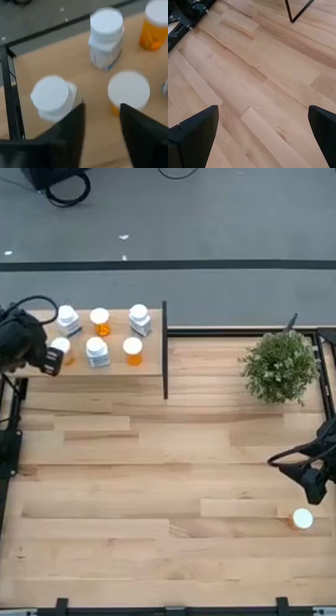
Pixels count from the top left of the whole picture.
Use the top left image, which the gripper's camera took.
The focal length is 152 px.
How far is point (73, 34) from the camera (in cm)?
153.9
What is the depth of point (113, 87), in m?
0.166
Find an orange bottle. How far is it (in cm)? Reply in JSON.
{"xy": [129, 91], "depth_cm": 16.2}
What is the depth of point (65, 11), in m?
1.681
